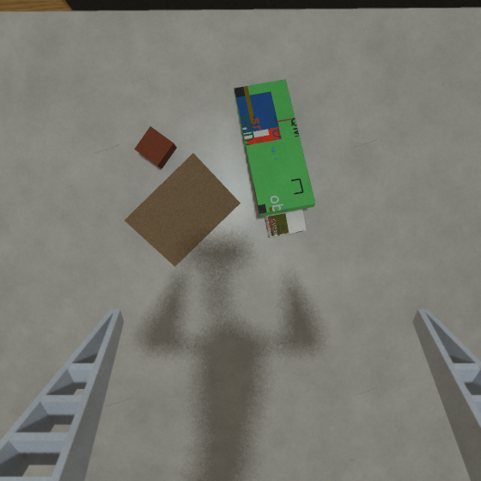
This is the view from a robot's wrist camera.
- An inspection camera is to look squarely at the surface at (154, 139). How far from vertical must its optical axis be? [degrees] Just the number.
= 0
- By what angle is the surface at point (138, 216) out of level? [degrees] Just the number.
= 15
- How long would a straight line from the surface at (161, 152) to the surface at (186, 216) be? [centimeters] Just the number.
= 8.3
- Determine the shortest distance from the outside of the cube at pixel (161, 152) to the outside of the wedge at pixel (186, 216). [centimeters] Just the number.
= 1.6
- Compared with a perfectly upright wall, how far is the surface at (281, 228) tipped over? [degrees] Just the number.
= 90
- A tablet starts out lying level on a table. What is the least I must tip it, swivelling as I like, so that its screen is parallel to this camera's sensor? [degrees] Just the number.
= 4
